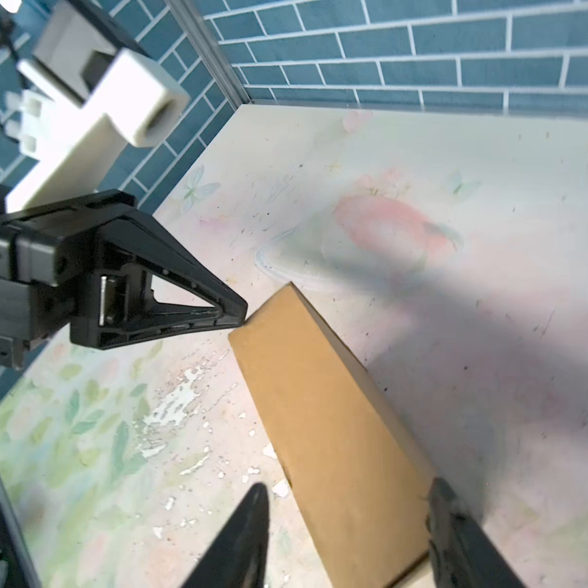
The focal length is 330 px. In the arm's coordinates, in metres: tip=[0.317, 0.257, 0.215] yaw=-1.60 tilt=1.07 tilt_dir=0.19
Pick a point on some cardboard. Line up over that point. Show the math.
Cardboard: pixel (359, 472)
Spot straight below the gripper: (387, 505)
Gap right in the image ≈ -0.011 m
Gap up in the image ≈ 0.012 m
Image right, in the arm's axes = (cos(yaw), sin(yaw)) = (cos(-1.60), sin(-1.60)) = (-0.029, -1.000)
Image up, in the arm's axes = (-sin(yaw), cos(yaw)) = (1.000, -0.029)
Move = gap right × image right + gap up × image up = -0.011 × (-0.029, -1.000) + 0.012 × (1.000, -0.029) = (0.012, 0.011) m
Target = tip + move = (0.317, 0.257) + (0.012, 0.011) = (0.329, 0.268) m
Distance to move = √(0.012² + 0.011²) = 0.016 m
Lined up before moving (within 0.02 m)? 0.016 < 0.02, so yes
